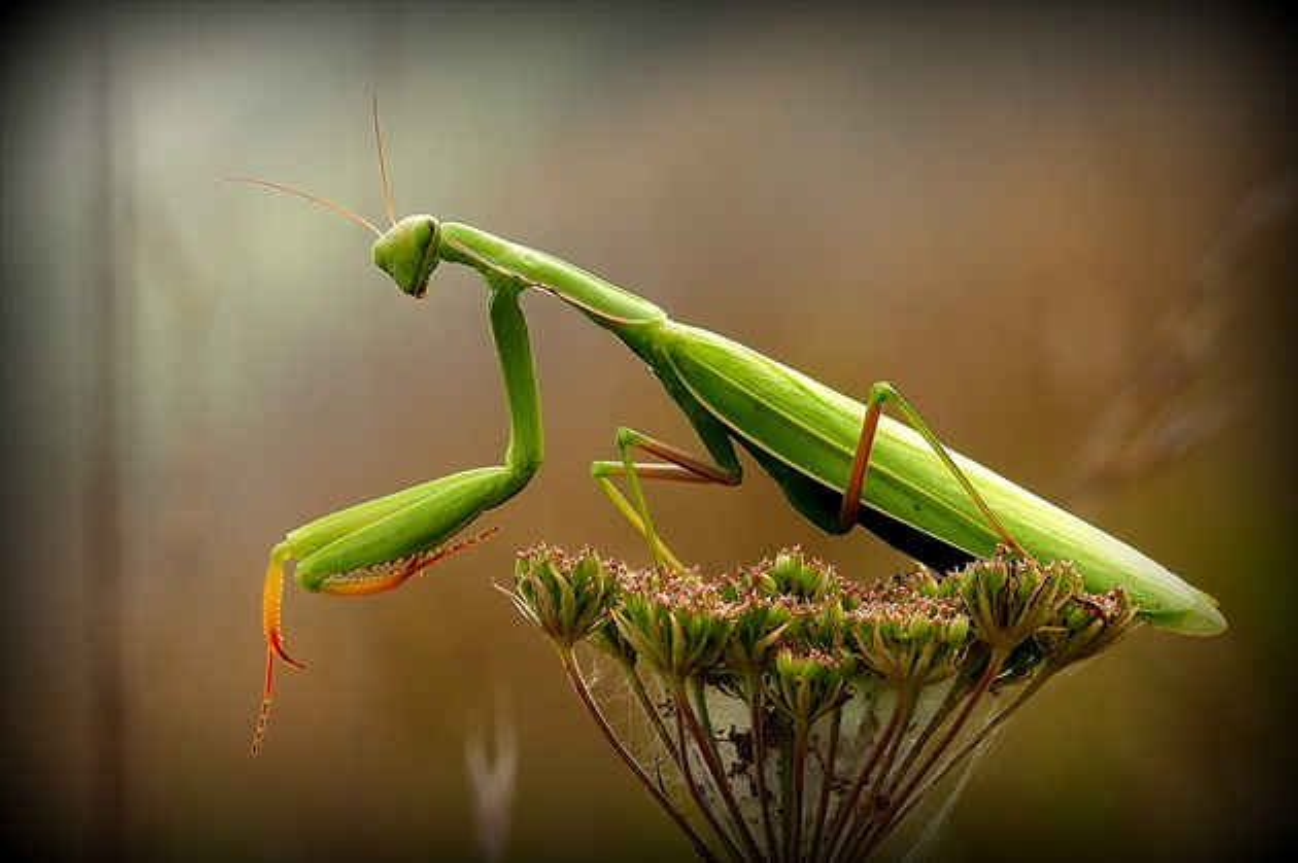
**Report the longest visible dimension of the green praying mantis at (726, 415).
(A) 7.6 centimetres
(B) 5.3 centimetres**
(A)

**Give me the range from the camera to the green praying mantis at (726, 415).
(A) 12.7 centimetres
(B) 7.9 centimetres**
(A)

